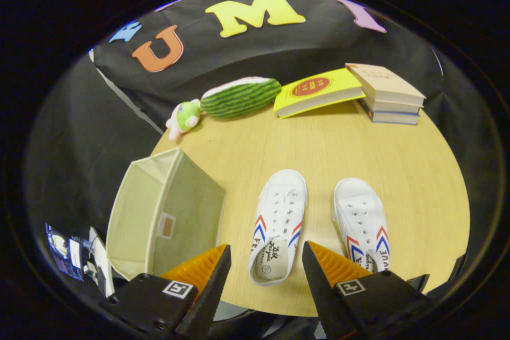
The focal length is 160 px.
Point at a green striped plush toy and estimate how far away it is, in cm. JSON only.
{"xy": [244, 95], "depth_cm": 42.9}
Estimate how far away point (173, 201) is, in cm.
23.5
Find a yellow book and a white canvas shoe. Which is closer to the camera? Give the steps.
Yellow book: pixel (330, 88), depth ≈ 33.2 cm
White canvas shoe: pixel (283, 194), depth ≈ 28.0 cm
Depths: 28.0 < 33.2
Closer to the camera: white canvas shoe
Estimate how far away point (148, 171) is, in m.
0.341
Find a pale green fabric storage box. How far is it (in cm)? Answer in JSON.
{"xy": [164, 225], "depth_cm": 20.8}
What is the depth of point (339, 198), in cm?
23.8
